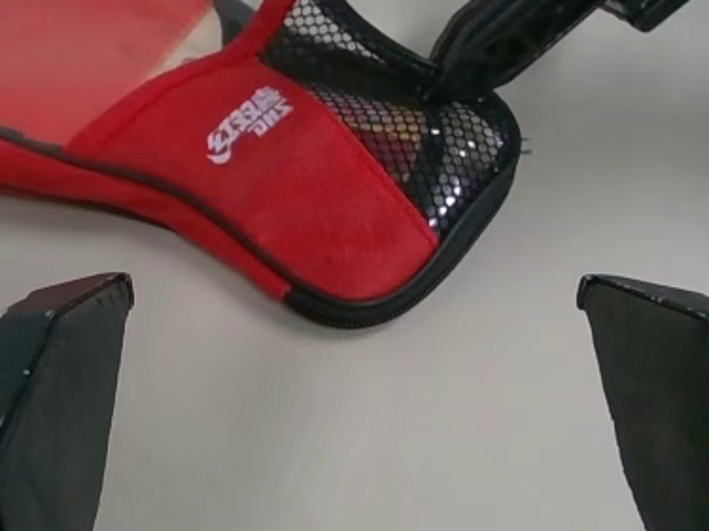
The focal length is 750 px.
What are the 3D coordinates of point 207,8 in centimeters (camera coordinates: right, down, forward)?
(-6.2, -10.9, 30.8)

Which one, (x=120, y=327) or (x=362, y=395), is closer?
(x=120, y=327)

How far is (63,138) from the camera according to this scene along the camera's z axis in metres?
0.244

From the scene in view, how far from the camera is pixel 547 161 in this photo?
0.284 metres

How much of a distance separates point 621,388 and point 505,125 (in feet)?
0.631

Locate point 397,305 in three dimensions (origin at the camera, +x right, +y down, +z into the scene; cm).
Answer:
(1.3, 1.2, 23.1)

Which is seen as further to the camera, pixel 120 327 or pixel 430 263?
pixel 430 263

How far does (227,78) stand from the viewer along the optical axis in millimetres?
268

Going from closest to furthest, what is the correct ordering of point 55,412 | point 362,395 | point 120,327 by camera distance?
point 55,412, point 120,327, point 362,395

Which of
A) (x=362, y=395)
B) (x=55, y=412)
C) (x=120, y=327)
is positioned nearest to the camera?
(x=55, y=412)

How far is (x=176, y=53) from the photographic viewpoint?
28.6 cm

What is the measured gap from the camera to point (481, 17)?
26.0 centimetres

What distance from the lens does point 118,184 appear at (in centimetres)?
23.3

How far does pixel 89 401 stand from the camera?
0.268ft

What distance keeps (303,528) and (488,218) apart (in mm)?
125

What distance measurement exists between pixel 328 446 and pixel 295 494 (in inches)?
0.63

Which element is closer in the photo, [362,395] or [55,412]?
[55,412]

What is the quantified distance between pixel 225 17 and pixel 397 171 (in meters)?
0.110

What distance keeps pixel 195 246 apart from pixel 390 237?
2.47 inches

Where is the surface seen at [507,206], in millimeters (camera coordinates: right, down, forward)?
(54, -21, 269)

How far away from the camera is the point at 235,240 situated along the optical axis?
9.10 inches

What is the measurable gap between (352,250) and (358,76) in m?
0.082

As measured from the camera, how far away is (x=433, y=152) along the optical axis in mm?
265
